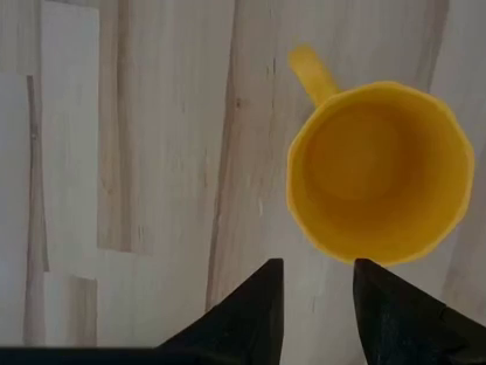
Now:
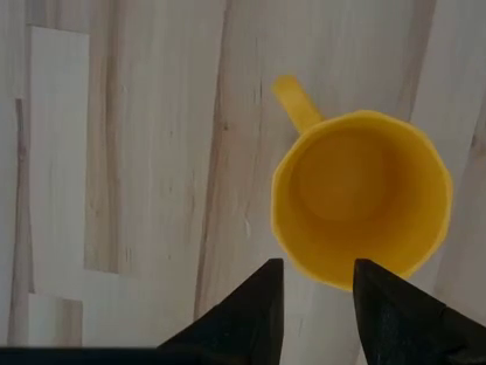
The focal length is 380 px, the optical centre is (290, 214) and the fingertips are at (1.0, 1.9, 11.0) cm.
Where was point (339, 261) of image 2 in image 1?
[355, 239]
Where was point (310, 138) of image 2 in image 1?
[326, 111]
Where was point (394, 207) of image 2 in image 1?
[411, 184]
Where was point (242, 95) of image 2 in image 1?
[255, 70]
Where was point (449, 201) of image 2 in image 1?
[470, 176]
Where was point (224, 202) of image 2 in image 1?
[237, 181]
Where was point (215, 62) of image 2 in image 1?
[228, 35]
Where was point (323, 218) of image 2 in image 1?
[337, 196]
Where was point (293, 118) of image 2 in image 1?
[309, 91]
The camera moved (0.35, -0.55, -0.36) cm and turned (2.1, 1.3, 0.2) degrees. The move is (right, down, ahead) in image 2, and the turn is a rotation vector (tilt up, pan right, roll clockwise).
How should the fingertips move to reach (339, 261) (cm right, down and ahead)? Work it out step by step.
In image 1: (355, 239)
Lens distortion: small
Without the rotation = (355, 239) rotated by (-2.1, -1.3, -0.2) degrees = (346, 253)
Disparity in y = 253 - 261 = -8 px, too small to triangulate
Depth ≈ 21.4 cm
Right of the camera = (x - centre x) · depth / focal length = (339 - 290) · 21.4 / 380 = 2.8 cm
Down from the camera = (y - centre y) · depth / focal length = (261 - 214) · 21.4 / 380 = 2.6 cm
Offset = (right, down, depth) - fingertips = (2.8, 2.6, 21.4) - (1.0, 1.9, 11.0) = (1.8, 0.7, 10.4) cm
Between the fingers? no
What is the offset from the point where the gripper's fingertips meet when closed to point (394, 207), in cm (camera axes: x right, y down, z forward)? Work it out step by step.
In image 1: (411, 184)
Lens distortion: small
Without the rotation = (411, 184) rotated by (-2.1, -1.3, -0.2) degrees = (401, 198)
Disparity in y = 198 - 207 = -9 px, too small to triangulate
Depth ≈ 25.0 cm
Right of the camera = (x - centre x) · depth / focal length = (394 - 290) · 25.0 / 380 = 6.8 cm
Down from the camera = (y - centre y) · depth / focal length = (207 - 214) · 25.0 / 380 = -0.5 cm
Offset = (right, down, depth) - fingertips = (6.8, -0.5, 25.0) - (1.0, 1.9, 11.0) = (5.8, -2.4, 14.0) cm
Between the fingers? no
